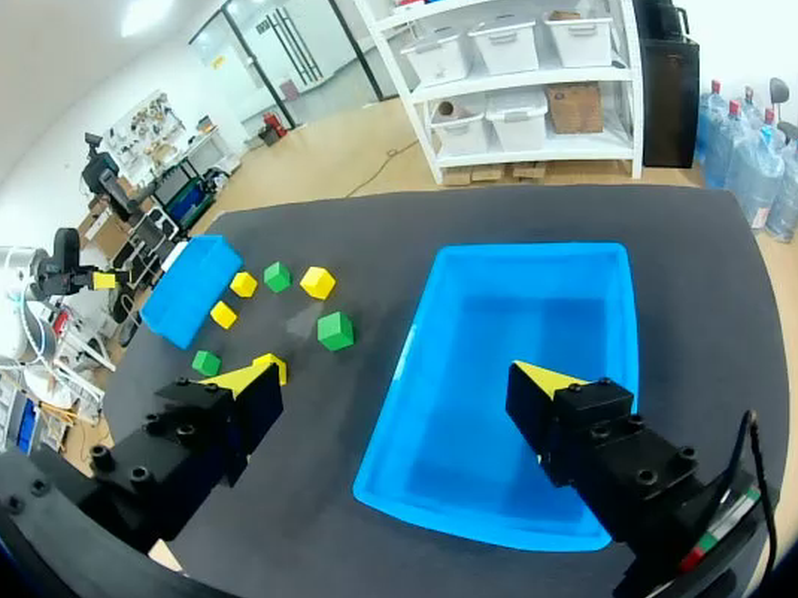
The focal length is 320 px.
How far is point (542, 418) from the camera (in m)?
0.083
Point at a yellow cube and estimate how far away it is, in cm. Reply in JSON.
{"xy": [316, 282], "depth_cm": 40.6}
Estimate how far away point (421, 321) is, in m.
0.253
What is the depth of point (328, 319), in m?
0.349
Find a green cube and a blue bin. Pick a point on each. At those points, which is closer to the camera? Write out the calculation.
Green cube: at (337, 334), depth ≈ 33.3 cm
Blue bin: at (184, 296), depth ≈ 45.5 cm
Comparison: 33.3 < 45.5
Closer: green cube
